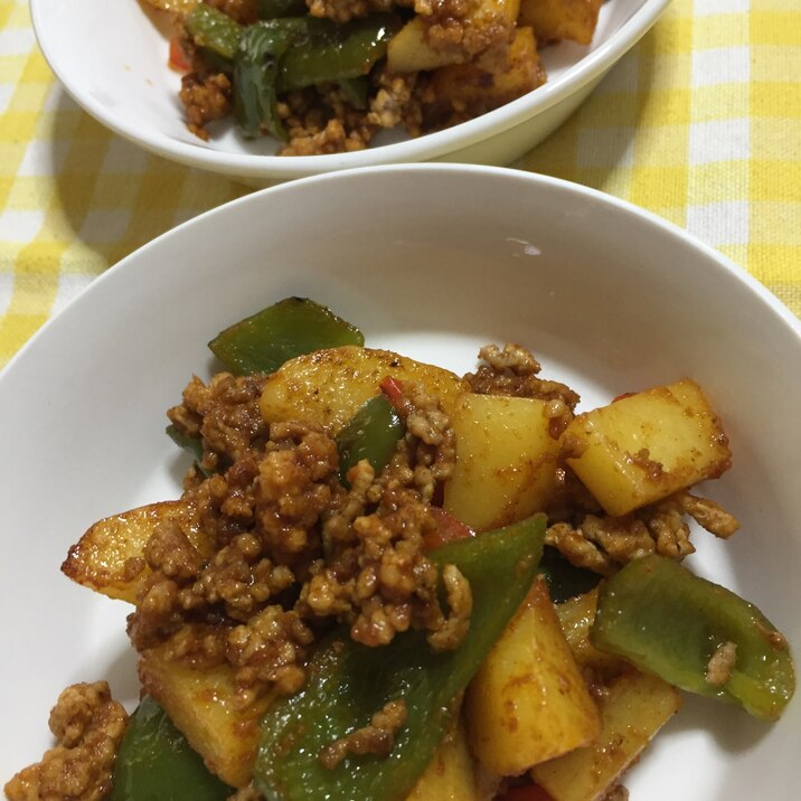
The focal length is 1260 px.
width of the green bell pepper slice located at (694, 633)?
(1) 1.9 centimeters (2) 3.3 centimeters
1
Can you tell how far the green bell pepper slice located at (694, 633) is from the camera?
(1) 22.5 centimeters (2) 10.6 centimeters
1
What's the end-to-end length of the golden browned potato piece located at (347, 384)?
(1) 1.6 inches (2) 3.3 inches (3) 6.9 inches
1
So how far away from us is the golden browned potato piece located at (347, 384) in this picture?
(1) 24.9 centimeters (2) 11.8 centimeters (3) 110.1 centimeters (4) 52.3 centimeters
1
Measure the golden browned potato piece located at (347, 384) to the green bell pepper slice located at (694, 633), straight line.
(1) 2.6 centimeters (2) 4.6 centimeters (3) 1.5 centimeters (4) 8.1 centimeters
4
